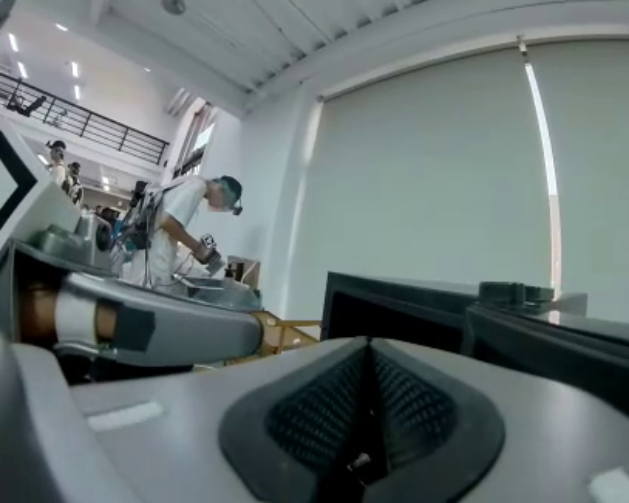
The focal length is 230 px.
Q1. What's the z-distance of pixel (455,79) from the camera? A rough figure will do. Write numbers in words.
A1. Four feet

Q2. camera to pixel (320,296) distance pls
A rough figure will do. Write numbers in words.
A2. Five feet

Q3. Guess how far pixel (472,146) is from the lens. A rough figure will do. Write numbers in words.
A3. Three feet

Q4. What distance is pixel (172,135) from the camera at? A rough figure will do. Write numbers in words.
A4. Twenty-two feet

